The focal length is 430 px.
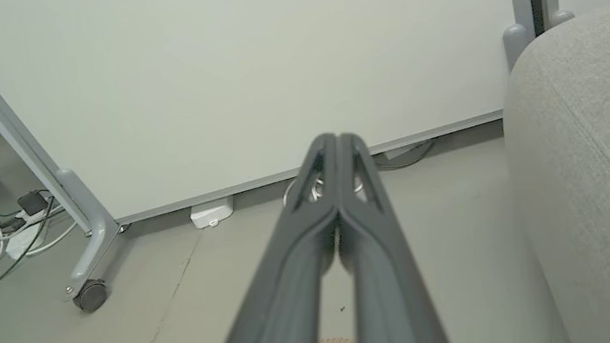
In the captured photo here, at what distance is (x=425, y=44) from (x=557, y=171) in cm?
44.4

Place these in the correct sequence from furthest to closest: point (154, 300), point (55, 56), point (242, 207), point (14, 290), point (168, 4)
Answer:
point (14, 290) → point (242, 207) → point (154, 300) → point (55, 56) → point (168, 4)

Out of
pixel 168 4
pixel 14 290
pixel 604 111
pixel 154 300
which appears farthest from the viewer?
pixel 14 290

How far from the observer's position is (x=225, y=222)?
1005 millimetres

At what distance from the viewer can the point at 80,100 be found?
2.796 ft

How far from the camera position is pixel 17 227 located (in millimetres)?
1362

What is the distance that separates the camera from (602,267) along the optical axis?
270 millimetres

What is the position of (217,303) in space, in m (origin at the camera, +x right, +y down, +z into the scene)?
(-0.158, 0.240, 0.822)

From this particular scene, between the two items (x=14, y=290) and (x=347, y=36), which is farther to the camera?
(x=14, y=290)

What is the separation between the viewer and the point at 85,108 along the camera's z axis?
864mm

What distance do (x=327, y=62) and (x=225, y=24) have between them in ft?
0.62

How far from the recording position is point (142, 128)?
88.2 cm

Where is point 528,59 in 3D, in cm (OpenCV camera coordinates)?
(24.7, -12.3, 44.0)

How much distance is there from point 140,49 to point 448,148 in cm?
64.0

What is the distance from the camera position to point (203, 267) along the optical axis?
2.999ft

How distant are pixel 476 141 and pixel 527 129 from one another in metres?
0.49

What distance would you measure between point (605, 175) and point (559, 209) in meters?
0.07

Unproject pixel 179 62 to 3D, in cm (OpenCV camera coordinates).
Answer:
(-23.1, -20.0, 78.5)

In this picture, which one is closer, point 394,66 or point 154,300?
point 394,66

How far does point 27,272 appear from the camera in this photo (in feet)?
3.89

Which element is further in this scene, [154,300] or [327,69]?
[154,300]

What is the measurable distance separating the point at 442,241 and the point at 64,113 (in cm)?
76.4

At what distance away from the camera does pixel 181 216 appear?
1.10 metres
